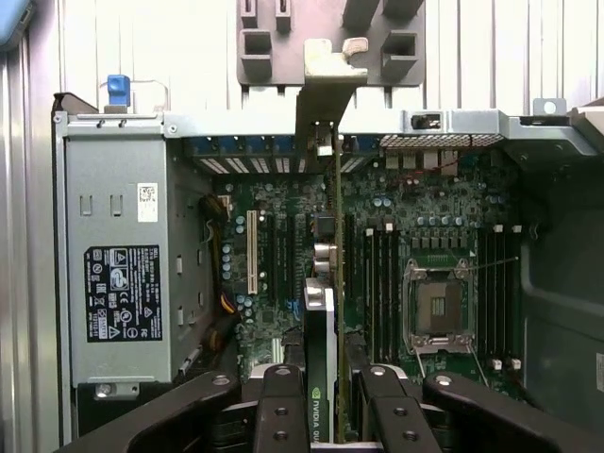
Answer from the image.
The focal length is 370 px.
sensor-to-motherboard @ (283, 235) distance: 0.390 m
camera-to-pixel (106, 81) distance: 0.402 m
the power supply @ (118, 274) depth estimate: 0.244 m
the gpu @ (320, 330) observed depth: 0.131 m
